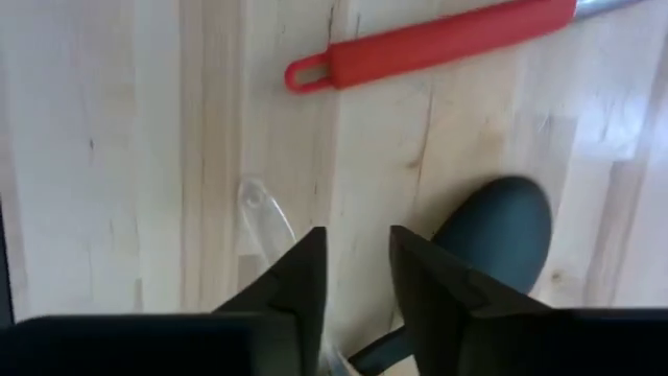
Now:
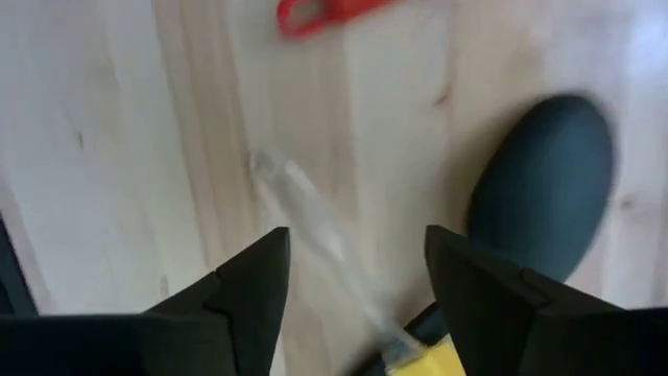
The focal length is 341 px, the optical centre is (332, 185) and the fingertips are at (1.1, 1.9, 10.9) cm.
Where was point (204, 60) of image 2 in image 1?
[216, 100]
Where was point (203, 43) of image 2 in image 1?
[218, 86]
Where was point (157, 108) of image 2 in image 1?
[166, 131]
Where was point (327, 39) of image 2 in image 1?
[324, 100]
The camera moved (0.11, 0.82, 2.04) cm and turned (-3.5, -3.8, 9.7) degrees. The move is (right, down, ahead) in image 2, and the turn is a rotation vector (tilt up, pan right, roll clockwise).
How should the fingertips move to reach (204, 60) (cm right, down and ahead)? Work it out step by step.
Match in image 1: (216, 100)
Lens distortion: small
Without the rotation = (216, 100) rotated by (3.5, 3.8, -9.7) degrees = (225, 99)
Disparity in y = 99 - 60 = 39 px
Pixels from centre = 99 - 185 = -86 px
Depth = (focal length * move down - pixels from centre * move ahead) / disparity = (341 * 0.82 - (-86) * 2.04) / 39 = (279.62 - (-175.44)) / 39 = 455.06 / 39 = 11.7 cm
Right of the camera = (x - centre x) * depth / focal length = (204 - 332) * 11.7 / 341 = -4.4 cm
Down from the camera = (y - centre y) * depth / focal length = (60 - 185) * 11.7 / 341 = -4.3 cm
From the fingertips = (right, down, depth) - fingertips = (-4.4, -4.3, 11.7) - (1.1, 1.9, 10.9) = (-5.5, -6.2, 0.8) cm
Between the fingers? no
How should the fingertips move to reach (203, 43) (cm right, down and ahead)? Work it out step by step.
Match in image 1: (218, 86)
Lens distortion: small
Without the rotation = (218, 86) rotated by (3.5, 3.8, -9.7) degrees = (224, 84)
Disparity in y = 84 - 43 = 41 px
Pixels from centre = 84 - 185 = -101 px
Depth = (focal length * move down - pixels from centre * move ahead) / disparity = (341 * 0.82 - (-101) * 2.04) / 41 = (279.62 - (-206.04)) / 41 = 485.66 / 41 = 11.8 cm
Right of the camera = (x - centre x) * depth / focal length = (203 - 332) * 11.8 / 341 = -4.5 cm
Down from the camera = (y - centre y) * depth / focal length = (43 - 185) * 11.8 / 341 = -4.9 cm
From the fingertips = (right, down, depth) - fingertips = (-4.5, -4.9, 11.8) - (1.1, 1.9, 10.9) = (-5.6, -6.8, 0.9) cm
Between the fingers? no
